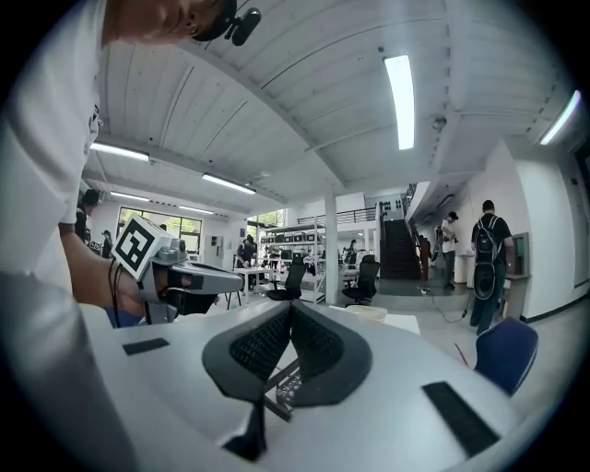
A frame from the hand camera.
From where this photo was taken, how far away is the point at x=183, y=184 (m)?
3.040 metres from the camera.
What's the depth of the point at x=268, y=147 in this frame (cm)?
207.7 centimetres.
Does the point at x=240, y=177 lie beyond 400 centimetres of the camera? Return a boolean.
False
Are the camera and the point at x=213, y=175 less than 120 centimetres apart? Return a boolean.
False
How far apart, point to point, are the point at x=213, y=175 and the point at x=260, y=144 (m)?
That's roughly 1.071 metres.
